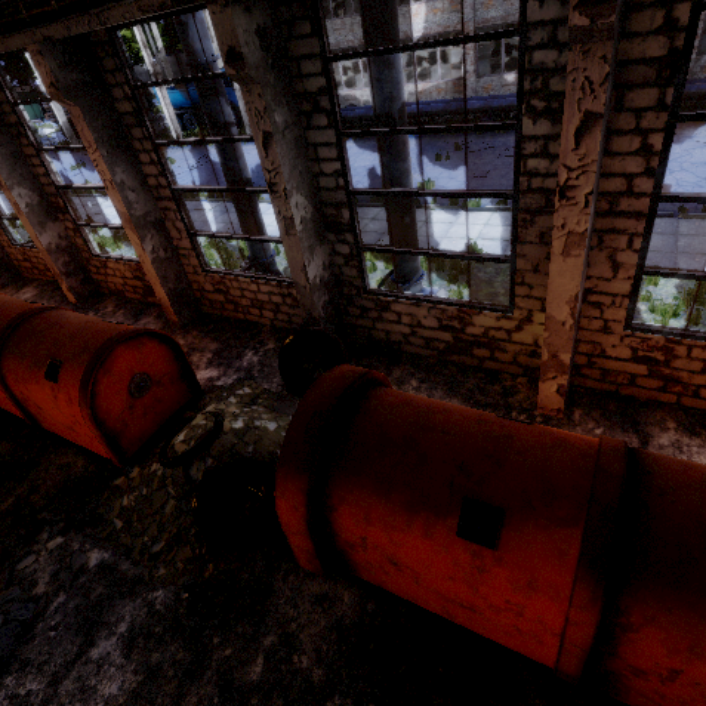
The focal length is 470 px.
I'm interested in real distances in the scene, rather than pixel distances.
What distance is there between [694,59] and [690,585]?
23.7m

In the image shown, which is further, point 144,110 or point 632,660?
point 144,110

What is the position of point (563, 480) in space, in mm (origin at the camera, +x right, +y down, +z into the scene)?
(2010, 1218, 4665)

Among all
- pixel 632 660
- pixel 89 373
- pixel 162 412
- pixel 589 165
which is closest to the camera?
pixel 632 660

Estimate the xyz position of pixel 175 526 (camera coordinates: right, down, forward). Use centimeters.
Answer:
(-280, 271, 743)

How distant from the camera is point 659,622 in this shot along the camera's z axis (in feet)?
13.5

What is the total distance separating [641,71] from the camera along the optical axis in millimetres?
5334

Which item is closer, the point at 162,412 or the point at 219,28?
the point at 219,28

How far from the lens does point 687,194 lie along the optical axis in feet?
19.5

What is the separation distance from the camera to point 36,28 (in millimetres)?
7899

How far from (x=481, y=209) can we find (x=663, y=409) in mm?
9751

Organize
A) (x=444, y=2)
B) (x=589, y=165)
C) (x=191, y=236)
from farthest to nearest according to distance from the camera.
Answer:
(x=444, y=2)
(x=191, y=236)
(x=589, y=165)

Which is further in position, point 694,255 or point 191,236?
point 694,255

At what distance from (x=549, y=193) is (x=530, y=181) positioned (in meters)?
0.31

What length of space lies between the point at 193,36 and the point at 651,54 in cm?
780

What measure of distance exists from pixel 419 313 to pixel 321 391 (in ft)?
12.3

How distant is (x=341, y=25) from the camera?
24.9 metres

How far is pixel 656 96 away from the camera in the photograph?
5.42m

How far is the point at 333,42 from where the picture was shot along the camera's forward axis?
25553 mm

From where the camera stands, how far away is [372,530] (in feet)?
17.7

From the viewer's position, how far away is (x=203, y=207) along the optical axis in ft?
67.9

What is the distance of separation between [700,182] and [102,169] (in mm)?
16732

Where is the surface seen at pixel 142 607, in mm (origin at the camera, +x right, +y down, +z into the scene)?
(-2937, 3533, 6619)
